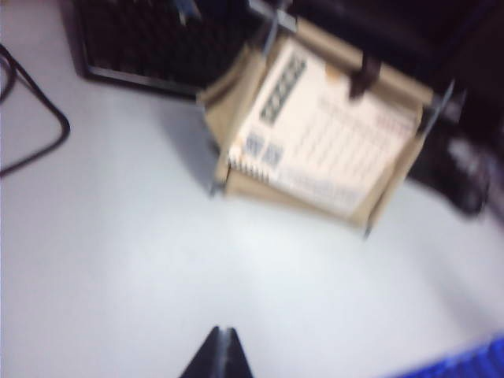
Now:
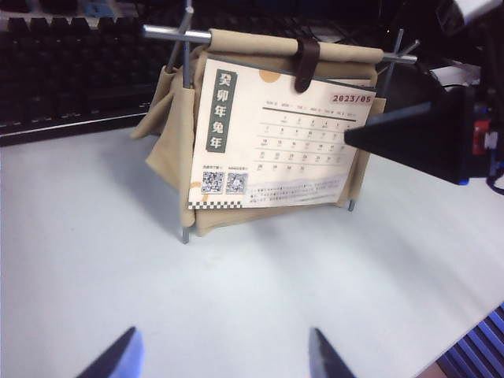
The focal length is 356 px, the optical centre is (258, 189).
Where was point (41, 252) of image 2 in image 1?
[104, 166]
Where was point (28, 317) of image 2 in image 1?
[84, 209]
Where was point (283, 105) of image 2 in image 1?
[333, 106]
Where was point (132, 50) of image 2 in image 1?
[210, 44]
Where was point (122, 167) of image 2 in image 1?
[179, 129]
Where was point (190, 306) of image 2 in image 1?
[213, 250]
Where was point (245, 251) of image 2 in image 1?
[265, 226]
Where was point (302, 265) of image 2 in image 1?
[309, 255]
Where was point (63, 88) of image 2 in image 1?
[152, 52]
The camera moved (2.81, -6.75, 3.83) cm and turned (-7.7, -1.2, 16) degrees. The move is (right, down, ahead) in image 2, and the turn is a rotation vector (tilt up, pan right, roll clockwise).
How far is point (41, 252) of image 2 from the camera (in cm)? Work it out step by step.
Same point in image 1: (104, 166)
Lens distortion: small
Without the rotation = (104, 166) rotated by (7.7, 1.2, -16) degrees = (104, 161)
Disparity in y = 161 − 252 = -91 px
Pixels from centre = 161 − 189 = -28 px
Depth = (focal length × move down − pixels from centre × move ahead) ÷ disparity = (356 × (-6.75) − (-28) × 3.83) ÷ (-91) = (-2403 − (-107.24)) ÷ (-91) = -2295.76 ÷ (-91) = 25.2 cm
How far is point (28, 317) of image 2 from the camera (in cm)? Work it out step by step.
Same point in image 1: (84, 209)
Lens distortion: small
Without the rotation = (84, 209) rotated by (7.7, 1.2, -16) degrees = (100, 207)
Disparity in y = 207 − 317 = -110 px
Pixels from centre = 207 − 189 = 18 px
Depth = (focal length × move down − pixels from centre × move ahead) ÷ disparity = (356 × (-6.75) − 18 × 3.83) ÷ (-110) = (-2403 − 68.94) ÷ (-110) = -2471.94 ÷ (-110) = 22.5 cm
